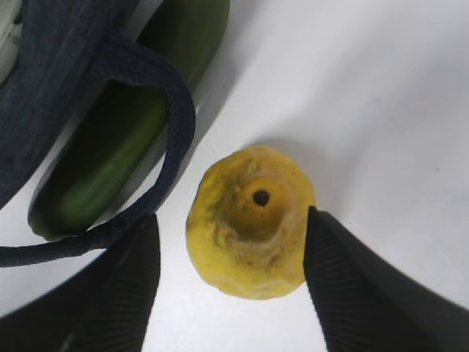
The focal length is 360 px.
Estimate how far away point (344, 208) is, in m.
0.21
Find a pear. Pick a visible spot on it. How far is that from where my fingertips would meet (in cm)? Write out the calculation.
Where the fingertips would meet: pixel (232, 238), depth ≈ 12.1 cm
Pear: pixel (250, 221), depth ≈ 15.2 cm
Ahead = object depth − fingertip depth = 15.2 − 12.1 = 3.1 cm
Right of the fingertips ≈ 0.7 cm
Down from the fingertips ≈ -0.1 cm
Straight-line distance = √(ahead² + right² + down²) = √(3.1² + 0.7² + (-0.1)²) = 3.2 cm
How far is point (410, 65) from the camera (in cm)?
20.4
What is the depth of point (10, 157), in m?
0.14
